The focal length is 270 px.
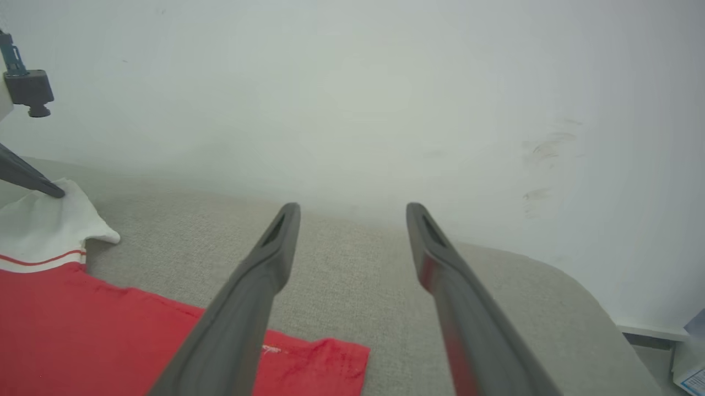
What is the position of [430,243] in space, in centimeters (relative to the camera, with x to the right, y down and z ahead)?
(2.6, 1.5, 8.5)

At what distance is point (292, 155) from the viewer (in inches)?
22.64

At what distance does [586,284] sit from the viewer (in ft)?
1.968

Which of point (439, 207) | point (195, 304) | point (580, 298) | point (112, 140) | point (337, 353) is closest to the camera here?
point (337, 353)

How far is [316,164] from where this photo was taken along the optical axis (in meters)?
0.574

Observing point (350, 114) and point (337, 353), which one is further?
point (350, 114)

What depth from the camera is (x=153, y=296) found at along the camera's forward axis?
0.239 m

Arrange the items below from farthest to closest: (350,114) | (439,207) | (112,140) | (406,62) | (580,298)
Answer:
(112,140)
(439,207)
(350,114)
(406,62)
(580,298)

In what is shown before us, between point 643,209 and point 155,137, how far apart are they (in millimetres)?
1047

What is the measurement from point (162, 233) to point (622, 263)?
86.7 centimetres

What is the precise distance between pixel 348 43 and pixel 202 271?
1.359 feet

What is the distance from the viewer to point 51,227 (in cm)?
29.7

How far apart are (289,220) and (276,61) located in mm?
486

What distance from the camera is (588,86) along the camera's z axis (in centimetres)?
42.5

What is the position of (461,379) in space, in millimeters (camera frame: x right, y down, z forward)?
(26, 44, 62)

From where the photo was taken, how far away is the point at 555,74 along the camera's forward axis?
426mm

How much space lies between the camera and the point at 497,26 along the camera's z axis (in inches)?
16.16

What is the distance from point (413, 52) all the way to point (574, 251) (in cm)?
54.0

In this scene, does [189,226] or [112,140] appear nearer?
[189,226]

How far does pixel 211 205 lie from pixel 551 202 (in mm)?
620

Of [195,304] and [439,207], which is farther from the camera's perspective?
[439,207]

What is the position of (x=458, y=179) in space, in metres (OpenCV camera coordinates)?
(0.218, -0.033, 0.537)

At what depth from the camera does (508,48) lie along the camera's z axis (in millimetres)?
422
